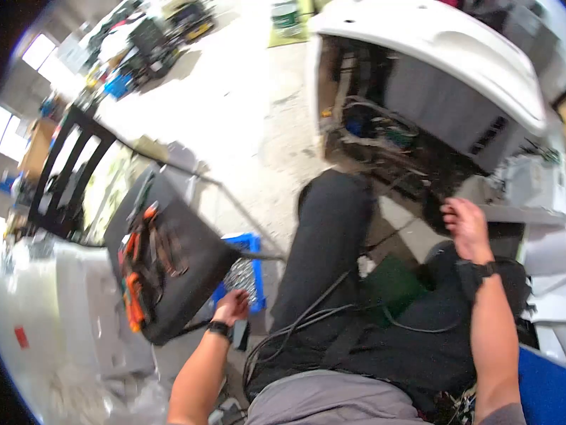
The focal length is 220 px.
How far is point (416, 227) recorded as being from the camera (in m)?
0.76

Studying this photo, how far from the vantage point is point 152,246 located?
19.19 inches

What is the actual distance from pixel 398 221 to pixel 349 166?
29.1 centimetres

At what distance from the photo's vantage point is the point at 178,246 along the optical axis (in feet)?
1.53

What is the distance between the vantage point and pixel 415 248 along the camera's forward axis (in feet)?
2.37

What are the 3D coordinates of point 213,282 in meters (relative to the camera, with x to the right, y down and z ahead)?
(-0.160, 0.156, 0.461)

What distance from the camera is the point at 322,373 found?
0.924 ft

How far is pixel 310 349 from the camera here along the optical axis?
30.8 centimetres

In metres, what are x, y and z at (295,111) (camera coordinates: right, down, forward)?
(0.053, -0.495, 0.992)

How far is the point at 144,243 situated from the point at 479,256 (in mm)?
734

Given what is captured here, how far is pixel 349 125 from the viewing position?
0.65 m

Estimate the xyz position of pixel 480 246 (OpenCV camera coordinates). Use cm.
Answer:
(32.6, 5.3, 25.0)

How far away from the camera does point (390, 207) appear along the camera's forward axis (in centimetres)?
77.6

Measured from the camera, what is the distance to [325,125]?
0.80m

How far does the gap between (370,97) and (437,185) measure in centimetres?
39.7
